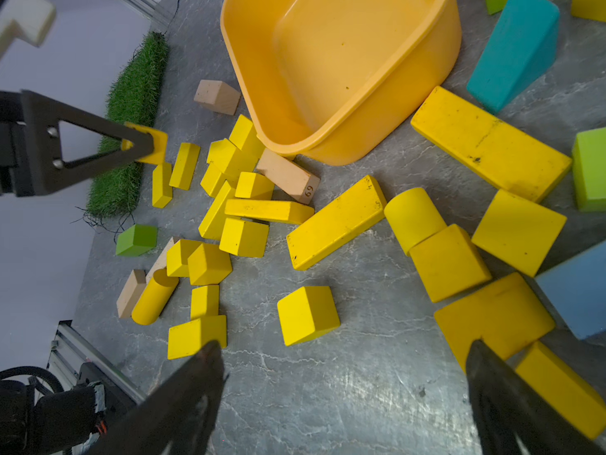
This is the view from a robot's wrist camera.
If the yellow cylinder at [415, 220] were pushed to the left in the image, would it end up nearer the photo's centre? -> yes
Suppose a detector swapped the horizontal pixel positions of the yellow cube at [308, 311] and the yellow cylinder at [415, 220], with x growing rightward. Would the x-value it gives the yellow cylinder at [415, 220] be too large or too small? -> too small
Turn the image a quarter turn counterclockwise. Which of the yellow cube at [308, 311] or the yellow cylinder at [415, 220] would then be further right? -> the yellow cube
